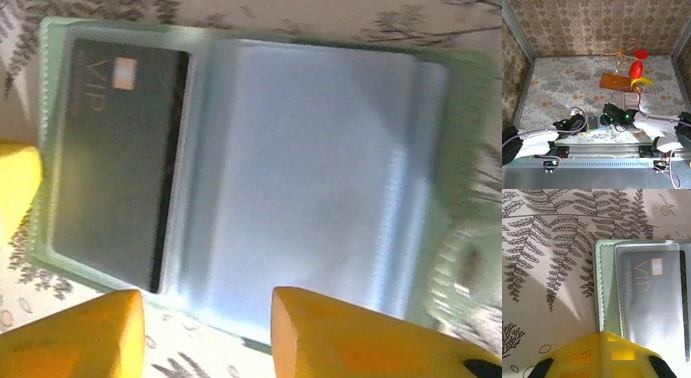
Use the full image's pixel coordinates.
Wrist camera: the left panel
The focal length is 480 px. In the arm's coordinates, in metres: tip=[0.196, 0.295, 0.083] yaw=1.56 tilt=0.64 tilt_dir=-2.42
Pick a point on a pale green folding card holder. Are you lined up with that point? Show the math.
Pale green folding card holder: at (333, 169)
Going straight down, the gripper lands at: (293, 249)
Gap right in the image ≈ 0.013 m
Gap up in the image ≈ 0.025 m
Image right, in the arm's axes = (cos(yaw), sin(yaw)) = (cos(1.56), sin(1.56)) = (0.011, 1.000)
Image up, in the arm's axes = (-sin(yaw), cos(yaw)) = (-1.000, 0.011)
Move = gap right × image right + gap up × image up = 0.013 × (0.011, 1.000) + 0.025 × (-1.000, 0.011) = (-0.025, 0.013) m
New position = tip + move = (0.196, 0.295) + (-0.025, 0.013) = (0.171, 0.308) m
Length of the move = √((-0.025)² + 0.013²) = 0.028 m
Lined up (within 0.02 m)? 0.028 ≥ 0.02, so no
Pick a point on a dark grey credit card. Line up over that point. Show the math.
Dark grey credit card: at (114, 163)
Going straight down, the gripper lands at: (293, 249)
Gap right in the image ≈ -0.065 m
Gap up in the image ≈ 0.027 m
Image right, in the arm's axes = (cos(yaw), sin(yaw)) = (cos(1.56), sin(1.56)) = (0.011, 1.000)
Image up, in the arm's axes = (-sin(yaw), cos(yaw)) = (-1.000, 0.011)
Move = gap right × image right + gap up × image up = -0.065 × (0.011, 1.000) + 0.027 × (-1.000, 0.011) = (-0.028, -0.065) m
New position = tip + move = (0.196, 0.295) + (-0.028, -0.065) = (0.168, 0.230) m
Length of the move = √((-0.028)² + (-0.065)²) = 0.071 m
Lined up before the move (within 0.02 m)? 0.071 ≥ 0.02, so no
